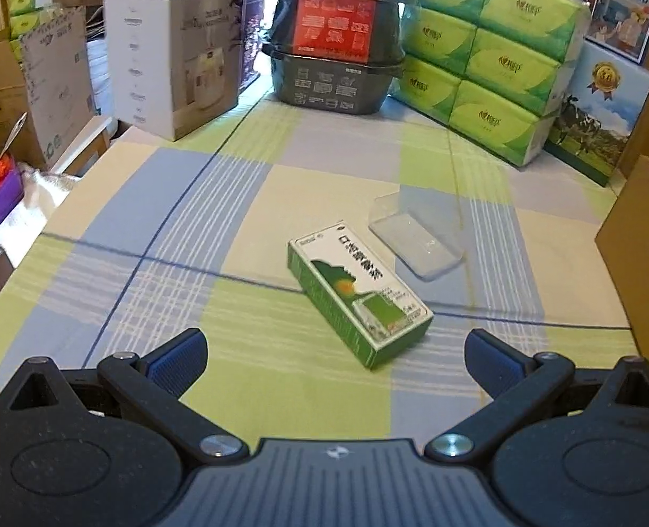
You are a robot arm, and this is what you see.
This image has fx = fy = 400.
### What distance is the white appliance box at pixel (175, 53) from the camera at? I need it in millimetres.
369 millimeters

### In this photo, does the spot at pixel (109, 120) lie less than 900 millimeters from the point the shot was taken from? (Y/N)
N

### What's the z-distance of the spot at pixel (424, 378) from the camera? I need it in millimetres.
272 millimeters

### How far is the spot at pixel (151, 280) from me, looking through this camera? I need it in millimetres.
304 millimeters

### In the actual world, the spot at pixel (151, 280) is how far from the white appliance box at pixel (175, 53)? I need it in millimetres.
252 millimeters

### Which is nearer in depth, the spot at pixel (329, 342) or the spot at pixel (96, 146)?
the spot at pixel (329, 342)

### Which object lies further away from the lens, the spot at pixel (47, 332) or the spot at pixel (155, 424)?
the spot at pixel (47, 332)

